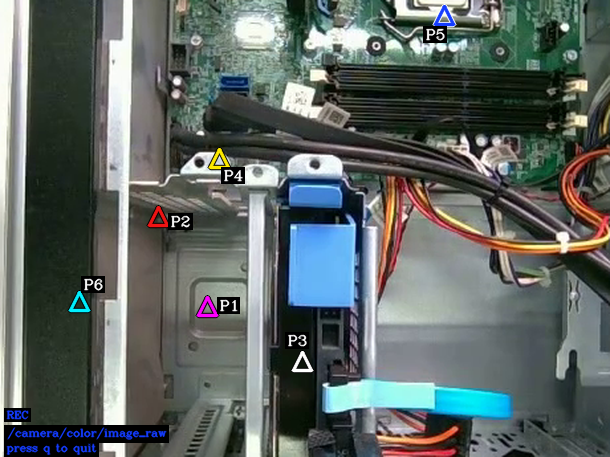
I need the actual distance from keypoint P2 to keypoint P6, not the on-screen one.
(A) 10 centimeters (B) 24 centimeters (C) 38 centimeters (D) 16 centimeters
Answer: (D)
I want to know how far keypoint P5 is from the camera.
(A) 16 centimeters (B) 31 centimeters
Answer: (B)
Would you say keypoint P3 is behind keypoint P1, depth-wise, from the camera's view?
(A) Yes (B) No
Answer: (B)
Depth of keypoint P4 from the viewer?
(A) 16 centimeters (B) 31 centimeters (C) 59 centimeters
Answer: (A)
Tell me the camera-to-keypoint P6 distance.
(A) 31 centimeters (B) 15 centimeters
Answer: (B)
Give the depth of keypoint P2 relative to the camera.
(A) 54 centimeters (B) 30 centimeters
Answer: (B)
